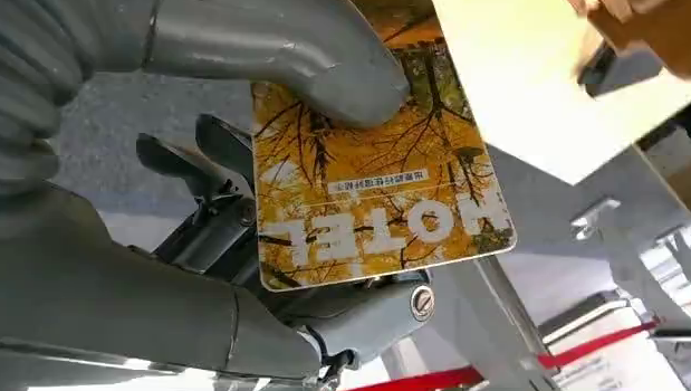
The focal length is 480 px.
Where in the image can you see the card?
(375, 158)

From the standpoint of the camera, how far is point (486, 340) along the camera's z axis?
1.273 metres

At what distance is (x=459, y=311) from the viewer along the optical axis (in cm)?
133.7

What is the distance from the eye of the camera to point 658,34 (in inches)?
6.16

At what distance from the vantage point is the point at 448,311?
1361 millimetres

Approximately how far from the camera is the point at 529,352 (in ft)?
4.374
